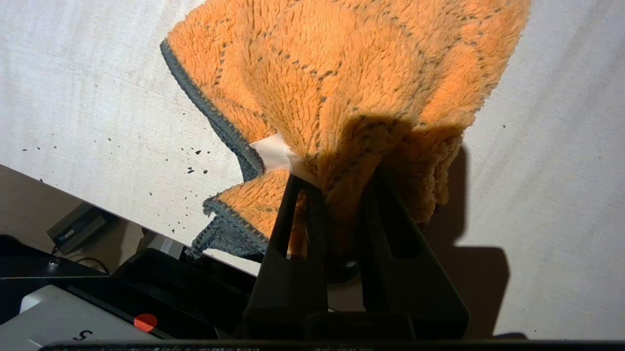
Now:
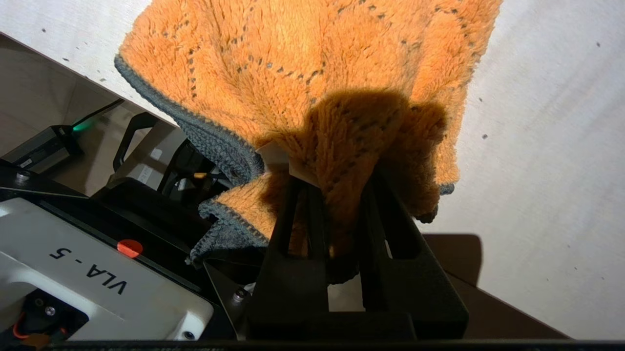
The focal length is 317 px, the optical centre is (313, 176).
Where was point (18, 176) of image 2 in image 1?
[50, 264]
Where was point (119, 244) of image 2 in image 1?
[135, 320]
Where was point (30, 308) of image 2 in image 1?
out of view
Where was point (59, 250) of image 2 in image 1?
[82, 333]
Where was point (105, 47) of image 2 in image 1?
[99, 170]
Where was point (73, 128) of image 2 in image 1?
hidden
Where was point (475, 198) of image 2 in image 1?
hidden
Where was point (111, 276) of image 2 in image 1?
out of view
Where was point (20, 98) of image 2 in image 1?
hidden
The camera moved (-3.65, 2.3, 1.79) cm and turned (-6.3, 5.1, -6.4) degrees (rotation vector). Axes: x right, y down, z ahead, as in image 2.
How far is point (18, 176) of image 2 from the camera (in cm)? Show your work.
Match in image 1: (50, 264)
Lens distortion: small
Without the rotation = (50, 264) rotated by (6.3, -5.1, 6.4) degrees = (-2, 200)
Parallax in y = 200 - 176 = 24 px
Pixels from centre = 200 - 176 = 24 px
Depth = (focal length * move down - pixels from centre * move ahead) / parallax = (317 * 2.3 - 24 * 1.79) / 24 = (729.1 - 42.96) / 24 = 686.14 / 24 = 28.6 cm
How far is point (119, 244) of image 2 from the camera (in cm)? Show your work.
Match in image 1: (135, 320)
Lens distortion: small
Without the rotation = (135, 320) rotated by (6.3, -5.1, 6.4) degrees = (90, 264)
Parallax in x = 90 - 119 = -29 px
Pixels from centre = 90 - 313 = -223 px
Depth = (focal length * move right - pixels from centre * move ahead) / parallax = (317 * (-3.65) - (-223) * 1.79) / (-29) = (-1157.05 - (-399.17)) / (-29) = -757.88 / (-29) = 26.1 cm
